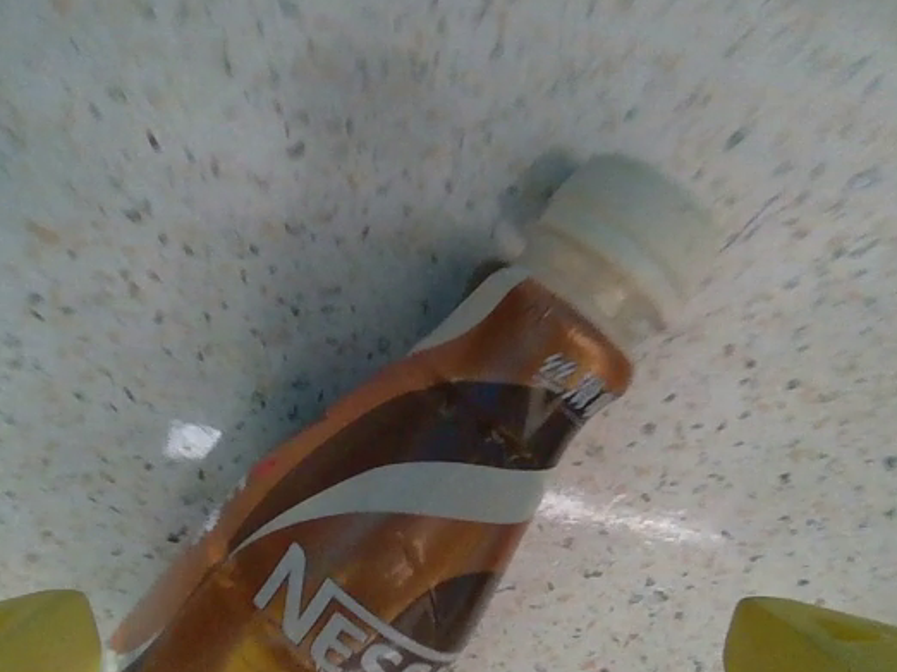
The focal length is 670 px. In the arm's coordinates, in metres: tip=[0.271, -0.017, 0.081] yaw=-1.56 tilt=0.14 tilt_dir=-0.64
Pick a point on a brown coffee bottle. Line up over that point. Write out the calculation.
Brown coffee bottle: at (399, 557)
Spot straight below the gripper: (398, 552)
Gap right in the image ≈ 0.000 m
Gap up in the image ≈ -0.001 m
Image right, in the arm's axes = (cos(yaw), sin(yaw)) = (cos(-1.56), sin(-1.56)) = (0.011, -1.000)
Image up, in the arm's axes = (-sin(yaw), cos(yaw)) = (1.000, 0.011)
Move = gap right × image right + gap up × image up = 0.000 × (0.011, -1.000) + (-0.001) × (1.000, 0.011) = (-0.001, 0.000) m
Goal = tip + move = (0.271, -0.017) + (-0.001, 0.000) = (0.270, -0.017) m
Distance to move = √((-0.001)² + 0.000²) = 0.001 m
Lined up to begin with (within 0.02 m)? 0.001 < 0.02, so yes
